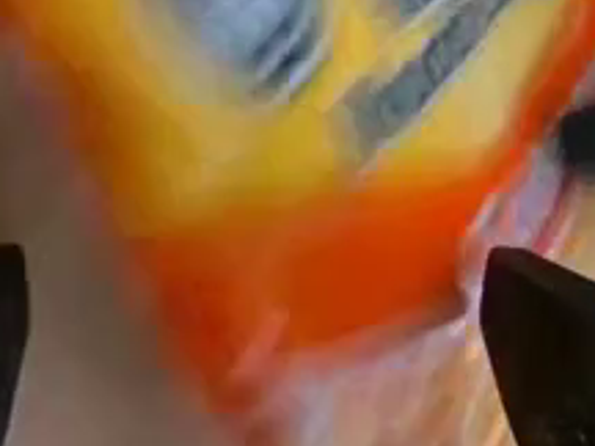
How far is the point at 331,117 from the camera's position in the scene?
10.6 cm

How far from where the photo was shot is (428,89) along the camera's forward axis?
120 mm

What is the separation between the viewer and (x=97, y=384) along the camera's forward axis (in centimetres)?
11.8

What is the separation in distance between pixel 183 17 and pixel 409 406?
0.202ft

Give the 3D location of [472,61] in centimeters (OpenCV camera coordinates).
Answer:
(2.4, -2.3, 12.8)

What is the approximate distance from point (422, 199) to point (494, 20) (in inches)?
1.27

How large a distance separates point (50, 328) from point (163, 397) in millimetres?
22

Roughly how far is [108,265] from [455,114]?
0.051 m

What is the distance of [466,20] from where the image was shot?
0.417ft

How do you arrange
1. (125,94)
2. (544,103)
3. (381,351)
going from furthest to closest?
1. (544,103)
2. (381,351)
3. (125,94)

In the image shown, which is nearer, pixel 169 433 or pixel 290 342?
pixel 290 342

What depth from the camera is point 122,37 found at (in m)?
0.087

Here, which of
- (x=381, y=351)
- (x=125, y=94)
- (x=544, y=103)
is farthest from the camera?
(x=544, y=103)

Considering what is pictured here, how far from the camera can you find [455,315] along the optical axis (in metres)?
0.124

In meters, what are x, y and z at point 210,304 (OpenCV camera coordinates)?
(-0.010, 0.009, 0.097)

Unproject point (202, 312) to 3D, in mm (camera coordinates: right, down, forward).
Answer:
(-11, 10, 98)

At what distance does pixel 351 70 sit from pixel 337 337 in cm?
3.2

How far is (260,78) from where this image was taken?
98mm

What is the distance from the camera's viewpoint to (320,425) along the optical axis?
0.111 metres

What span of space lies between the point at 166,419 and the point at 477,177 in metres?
0.055

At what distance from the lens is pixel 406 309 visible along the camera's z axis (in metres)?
0.116

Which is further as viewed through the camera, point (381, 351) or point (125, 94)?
point (381, 351)
